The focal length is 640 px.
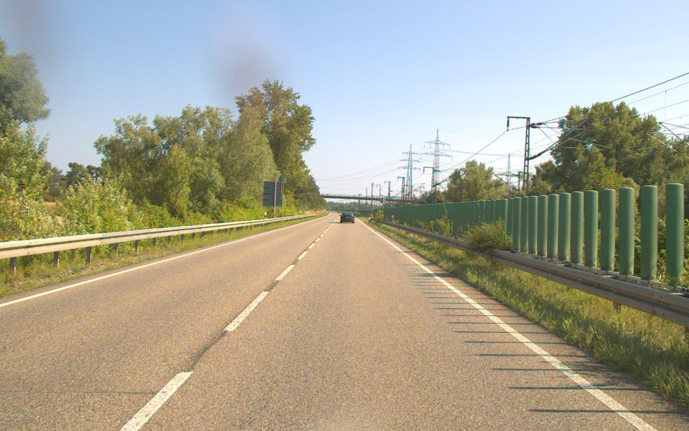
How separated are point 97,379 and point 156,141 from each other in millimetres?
56428

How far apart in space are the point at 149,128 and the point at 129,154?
2.98 meters

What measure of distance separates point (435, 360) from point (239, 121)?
193 feet

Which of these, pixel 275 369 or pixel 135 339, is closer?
pixel 275 369

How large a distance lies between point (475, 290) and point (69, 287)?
7.84 m

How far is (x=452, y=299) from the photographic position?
37.4 feet

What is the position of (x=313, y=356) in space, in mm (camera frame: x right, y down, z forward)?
(-325, 1412, 6733)

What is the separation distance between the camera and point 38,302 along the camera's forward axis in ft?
33.7

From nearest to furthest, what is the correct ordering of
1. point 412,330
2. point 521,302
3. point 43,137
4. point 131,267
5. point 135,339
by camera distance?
point 135,339 → point 412,330 → point 521,302 → point 131,267 → point 43,137

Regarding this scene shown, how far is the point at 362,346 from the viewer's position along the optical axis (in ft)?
24.0

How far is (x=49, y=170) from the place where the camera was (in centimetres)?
1862

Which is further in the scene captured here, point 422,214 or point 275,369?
point 422,214

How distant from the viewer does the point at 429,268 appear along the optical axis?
57.7 feet

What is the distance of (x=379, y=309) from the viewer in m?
10.1

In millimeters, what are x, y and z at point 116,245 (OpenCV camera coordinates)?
(-6938, 879, 19674)

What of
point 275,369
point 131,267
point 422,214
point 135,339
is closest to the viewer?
point 275,369

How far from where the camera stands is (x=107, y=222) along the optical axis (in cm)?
2317

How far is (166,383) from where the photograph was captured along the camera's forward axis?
18.5ft

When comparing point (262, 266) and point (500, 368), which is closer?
point (500, 368)

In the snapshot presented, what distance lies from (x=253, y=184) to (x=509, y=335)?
5915 cm

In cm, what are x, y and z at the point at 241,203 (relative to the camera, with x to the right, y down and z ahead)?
(-954, -110, 5972)

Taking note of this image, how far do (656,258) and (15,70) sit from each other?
73271 millimetres

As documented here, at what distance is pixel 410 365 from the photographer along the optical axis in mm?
6430
